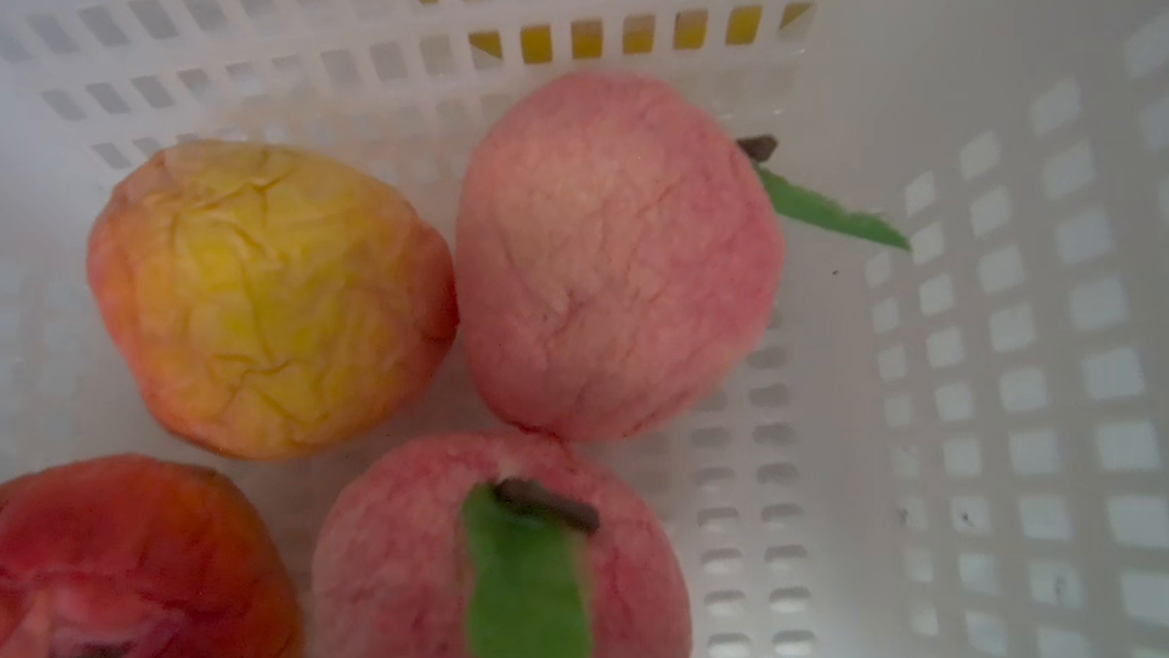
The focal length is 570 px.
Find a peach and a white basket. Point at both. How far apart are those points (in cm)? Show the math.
Peach: at (620, 232), depth ≈ 9.0 cm
White basket: at (1000, 502), depth ≈ 10.9 cm
Gap in the image plane ≈ 8.6 cm
Depth gap = 10.9 - 9.0 = 1.9 cm
Straight-line distance = √(gap in the image plane² + depth gap²) = √(8.6² + 1.9²) = 8.8 cm
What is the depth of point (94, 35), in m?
0.11
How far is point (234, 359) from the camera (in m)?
0.10
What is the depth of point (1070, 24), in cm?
9.0
